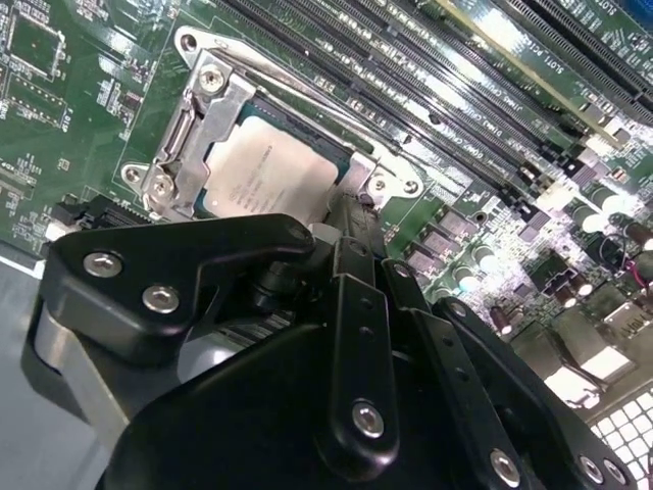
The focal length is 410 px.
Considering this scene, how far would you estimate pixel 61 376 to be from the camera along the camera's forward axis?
0.244ft

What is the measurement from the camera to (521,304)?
0.617ft

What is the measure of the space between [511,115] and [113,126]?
147mm

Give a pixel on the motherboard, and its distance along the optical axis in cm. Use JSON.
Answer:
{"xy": [61, 134], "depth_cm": 15.5}

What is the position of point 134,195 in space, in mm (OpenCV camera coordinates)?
(-79, -20, 167)

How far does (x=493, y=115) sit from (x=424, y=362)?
9.8cm

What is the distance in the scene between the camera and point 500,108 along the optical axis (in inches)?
5.56

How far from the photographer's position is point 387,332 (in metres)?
0.086

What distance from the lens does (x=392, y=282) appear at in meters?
0.117

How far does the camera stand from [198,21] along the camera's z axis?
0.441 ft

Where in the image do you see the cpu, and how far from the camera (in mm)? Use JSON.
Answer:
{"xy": [267, 177], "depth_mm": 152}

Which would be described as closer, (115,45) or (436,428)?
(436,428)

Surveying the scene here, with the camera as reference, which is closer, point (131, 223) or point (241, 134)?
point (241, 134)

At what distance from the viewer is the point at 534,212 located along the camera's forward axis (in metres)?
0.145

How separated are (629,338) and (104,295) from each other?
20.1cm

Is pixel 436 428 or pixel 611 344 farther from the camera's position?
pixel 611 344

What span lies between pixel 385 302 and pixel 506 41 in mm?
101

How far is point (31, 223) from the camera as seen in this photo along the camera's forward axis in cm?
17.5

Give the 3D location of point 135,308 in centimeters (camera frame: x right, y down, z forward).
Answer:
(-3.1, 1.1, 6.6)
